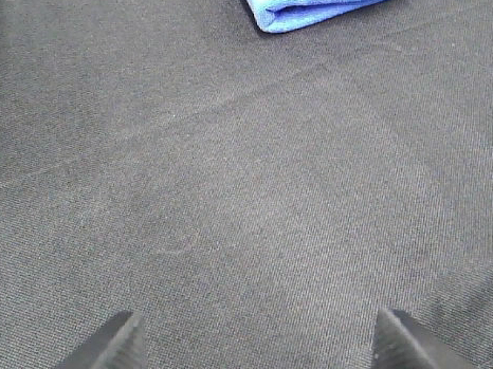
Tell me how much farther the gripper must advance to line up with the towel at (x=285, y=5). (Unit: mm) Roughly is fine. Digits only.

391

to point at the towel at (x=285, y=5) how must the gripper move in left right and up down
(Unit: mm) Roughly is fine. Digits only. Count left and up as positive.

(-29, 77)

